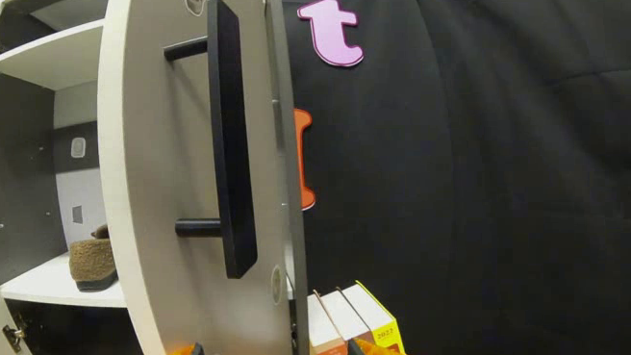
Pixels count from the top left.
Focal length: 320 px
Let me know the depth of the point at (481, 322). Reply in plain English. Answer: The point at (481, 322) has a depth from the camera of 34.5 in.
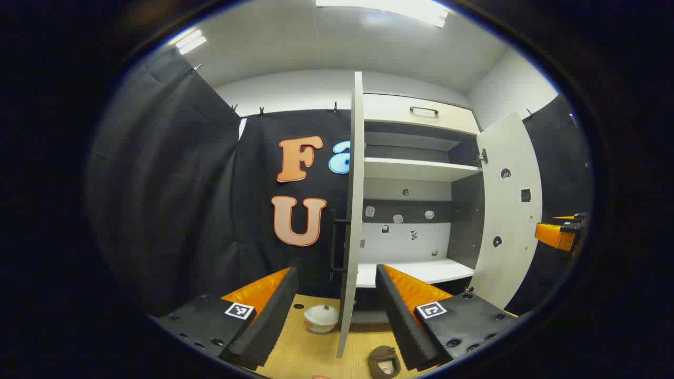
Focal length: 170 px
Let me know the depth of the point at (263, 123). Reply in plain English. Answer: The point at (263, 123) has a depth from the camera of 43.7 in.
